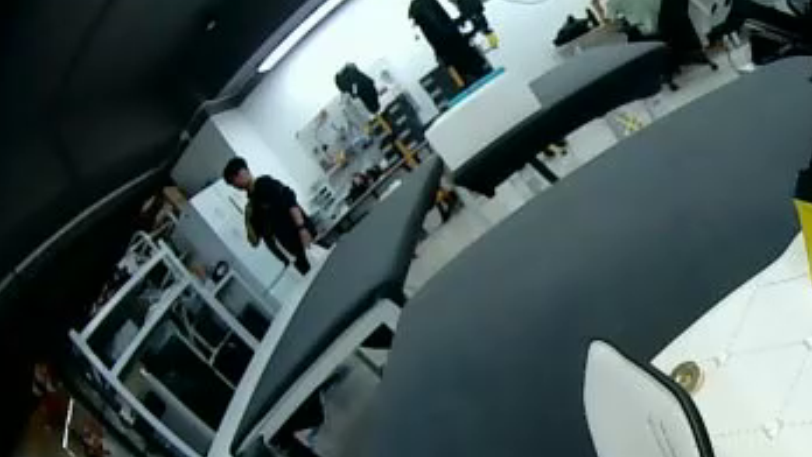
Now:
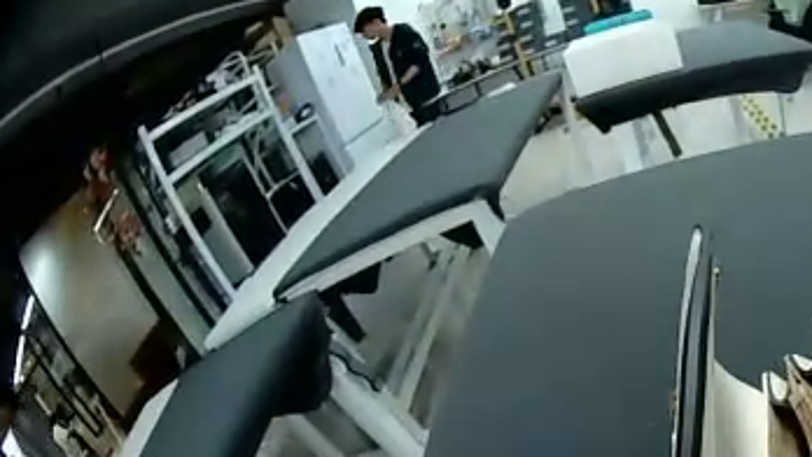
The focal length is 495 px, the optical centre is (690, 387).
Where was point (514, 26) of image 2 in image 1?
[390, 126]
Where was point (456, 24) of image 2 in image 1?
[336, 141]
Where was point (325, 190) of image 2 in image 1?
[259, 338]
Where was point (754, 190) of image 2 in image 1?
[615, 190]
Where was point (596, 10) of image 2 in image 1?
[460, 84]
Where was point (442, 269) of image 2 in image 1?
[385, 378]
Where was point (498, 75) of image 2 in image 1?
[389, 177]
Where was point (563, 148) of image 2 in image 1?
[467, 222]
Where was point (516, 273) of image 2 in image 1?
[415, 355]
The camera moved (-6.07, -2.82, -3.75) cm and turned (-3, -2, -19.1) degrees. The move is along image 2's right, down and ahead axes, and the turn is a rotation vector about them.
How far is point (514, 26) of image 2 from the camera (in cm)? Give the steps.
Match in image 1: (390, 126)
Lens distortion: too large to triangulate
Estimated depth: about 361.8 cm
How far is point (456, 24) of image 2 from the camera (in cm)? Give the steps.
Match in image 1: (336, 141)
Lens distortion: too large to triangulate
Estimated depth: about 374.5 cm
